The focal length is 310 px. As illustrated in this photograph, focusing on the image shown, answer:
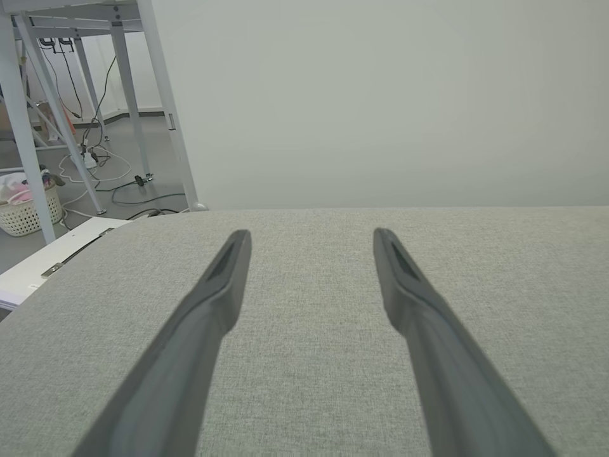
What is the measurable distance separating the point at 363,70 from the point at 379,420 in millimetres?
543

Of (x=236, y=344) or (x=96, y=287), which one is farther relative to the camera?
(x=96, y=287)

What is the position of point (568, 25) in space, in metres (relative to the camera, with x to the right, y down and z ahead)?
(0.429, -0.330, 0.475)

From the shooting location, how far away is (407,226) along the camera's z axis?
0.398m

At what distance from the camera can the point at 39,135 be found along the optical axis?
7.098ft

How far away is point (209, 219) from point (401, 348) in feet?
1.048

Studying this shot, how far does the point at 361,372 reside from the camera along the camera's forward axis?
0.752 feet

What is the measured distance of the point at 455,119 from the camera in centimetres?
57.7

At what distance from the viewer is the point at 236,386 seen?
0.227m

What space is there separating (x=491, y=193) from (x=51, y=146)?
9.096ft

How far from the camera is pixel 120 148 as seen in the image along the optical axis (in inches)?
82.69

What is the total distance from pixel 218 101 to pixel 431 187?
1.565 feet

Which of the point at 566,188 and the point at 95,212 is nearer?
the point at 566,188

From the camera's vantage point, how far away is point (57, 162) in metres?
1.915

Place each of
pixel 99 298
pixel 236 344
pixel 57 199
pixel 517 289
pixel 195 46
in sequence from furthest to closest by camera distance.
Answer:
1. pixel 57 199
2. pixel 195 46
3. pixel 99 298
4. pixel 517 289
5. pixel 236 344

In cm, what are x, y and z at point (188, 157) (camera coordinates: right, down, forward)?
(-26.4, -16.2, 69.5)

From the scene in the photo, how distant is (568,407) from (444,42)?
539mm

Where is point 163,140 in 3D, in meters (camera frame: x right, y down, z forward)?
(-1.027, -0.645, 2.216)

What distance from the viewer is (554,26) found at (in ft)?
1.571

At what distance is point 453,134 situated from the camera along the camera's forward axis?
0.592m

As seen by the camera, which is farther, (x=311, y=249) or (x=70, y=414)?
(x=311, y=249)

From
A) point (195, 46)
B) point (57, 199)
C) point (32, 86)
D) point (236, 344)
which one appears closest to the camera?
point (236, 344)

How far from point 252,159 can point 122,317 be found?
45.7 cm
